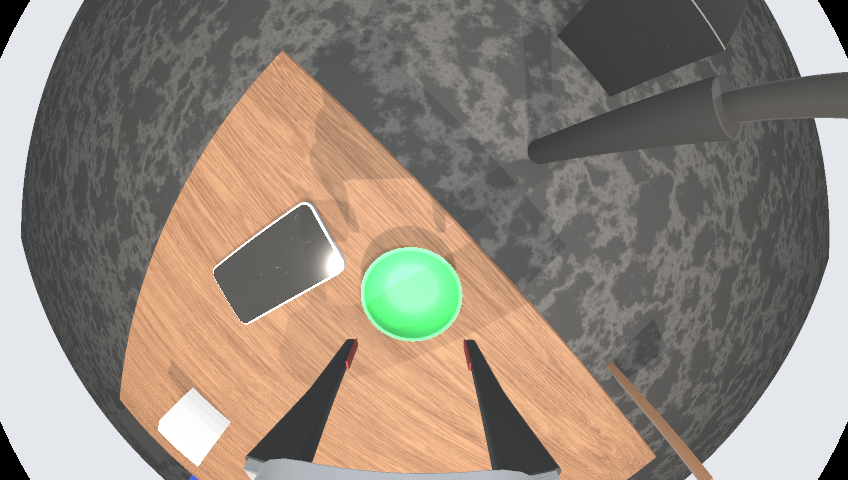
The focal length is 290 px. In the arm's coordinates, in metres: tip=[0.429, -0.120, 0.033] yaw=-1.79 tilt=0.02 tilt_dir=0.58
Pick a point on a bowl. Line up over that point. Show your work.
Bowl: at (411, 294)
Going straight down, the gripper lands at: (416, 292)
Error right in the image: about -0.005 m
Error up in the image: about -0.002 m
Image right, in the arm's axes = (cos(yaw), sin(yaw)) = (cos(-1.79), sin(-1.79)) = (-0.217, -0.976)
Image up, in the arm's axes = (-sin(yaw), cos(yaw)) = (0.976, -0.217)
Move = error right * image right + error up * image up = -0.005 * (-0.217, -0.976) + (-0.002) * (0.976, -0.217) = (-0.001, 0.005) m
Goal = tip + move = (0.429, -0.120) + (-0.001, 0.005) = (0.428, -0.115) m
Length of the move = sqrt((-0.001)^2 + 0.005^2) = 0.005 m
Lined up to begin with (within 0.02 m)? 0.005 < 0.02, so yes
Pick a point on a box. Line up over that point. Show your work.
Box: at (193, 426)
Going straight down, the gripper lands at: (416, 292)
Error right in the image: about -0.320 m
Error up in the image: about -0.211 m
Image right, in the arm's axes = (cos(yaw), sin(yaw)) = (cos(-1.79), sin(-1.79)) = (-0.217, -0.976)
Image up, in the arm's axes = (-sin(yaw), cos(yaw)) = (0.976, -0.217)
Move = error right * image right + error up * image up = -0.320 * (-0.217, -0.976) + (-0.211) * (0.976, -0.217) = (-0.136, 0.358) m
Goal = tip + move = (0.429, -0.120) + (-0.136, 0.358) = (0.293, 0.238) m
Length of the move = sqrt((-0.136)^2 + 0.358^2) = 0.383 m
Lined up to begin with (within 0.02 m)? 0.383 >= 0.02, so no
